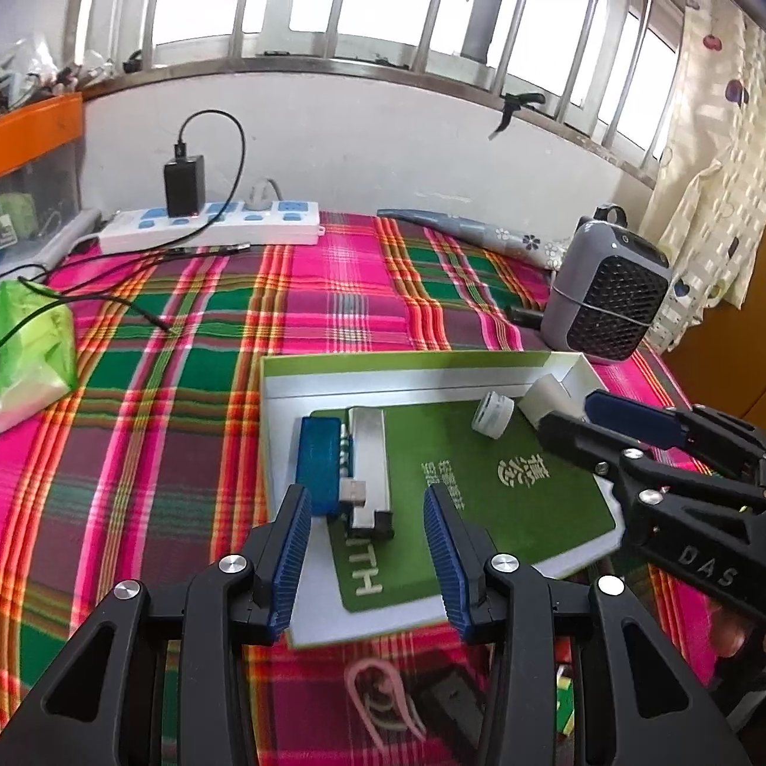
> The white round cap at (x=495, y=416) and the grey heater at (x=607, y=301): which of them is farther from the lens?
The grey heater
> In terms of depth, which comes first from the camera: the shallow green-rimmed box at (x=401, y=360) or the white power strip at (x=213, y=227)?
The shallow green-rimmed box
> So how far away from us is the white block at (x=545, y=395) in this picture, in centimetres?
About 21.9 cm
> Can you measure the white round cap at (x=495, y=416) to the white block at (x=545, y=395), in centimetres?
About 4.5 cm
